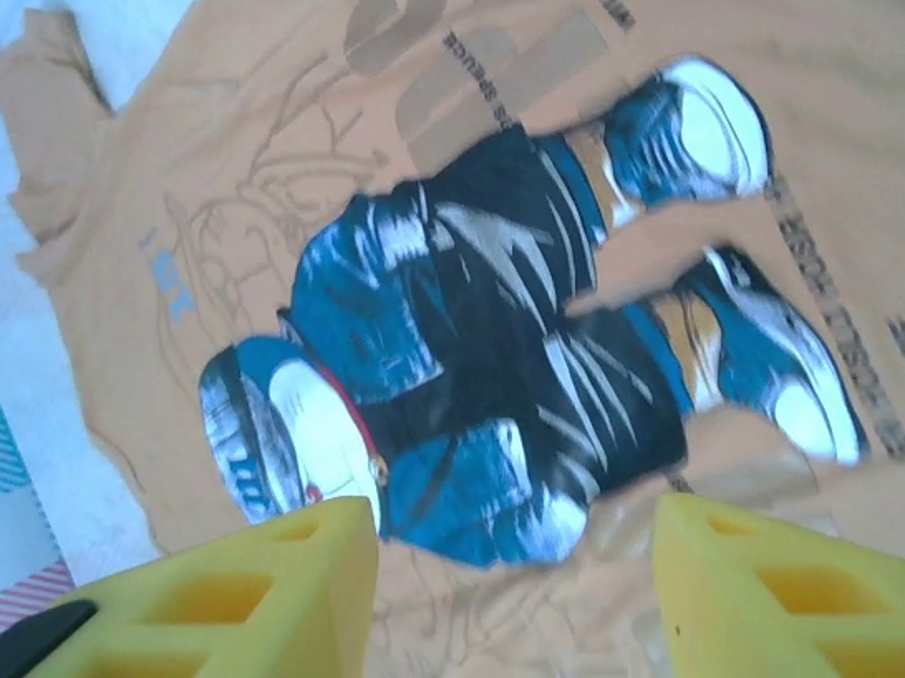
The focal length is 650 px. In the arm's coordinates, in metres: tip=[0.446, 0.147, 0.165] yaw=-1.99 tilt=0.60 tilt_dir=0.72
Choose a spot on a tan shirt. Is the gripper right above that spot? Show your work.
Tan shirt: pixel (774, 48)
Where the gripper would land: (750, 300)
Offset right in the picture ≈ 0.003 m
Offset up in the picture ≈ 0.080 m
Picture right, in the arm's axes = (cos(yaw), sin(yaw)) = (cos(-1.99), sin(-1.99)) = (-0.407, -0.913)
Picture up, in the arm's axes = (-sin(yaw), cos(yaw)) = (0.913, -0.407)
Move = offset right × picture right + offset up × picture up = 0.003 × (-0.407, -0.913) + 0.080 × (0.913, -0.407) = (0.072, -0.035) m
New position = tip + move = (0.446, 0.147) + (0.072, -0.035) = (0.518, 0.112) m
Distance to move = √(0.072² + (-0.035)²) = 0.080 m
Lined up (within 0.02 m)? 0.080 ≥ 0.02, so no
